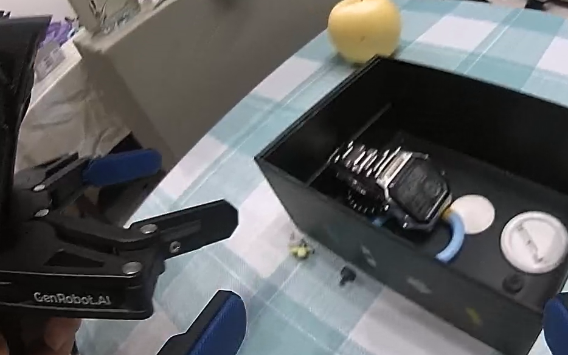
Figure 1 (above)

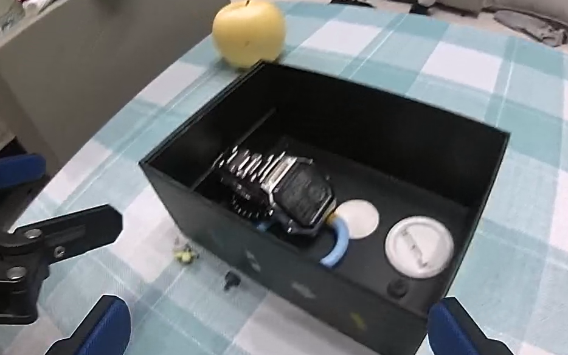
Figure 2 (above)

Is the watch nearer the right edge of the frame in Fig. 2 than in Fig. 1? no
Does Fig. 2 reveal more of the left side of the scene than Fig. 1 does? no
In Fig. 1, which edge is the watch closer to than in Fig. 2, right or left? right
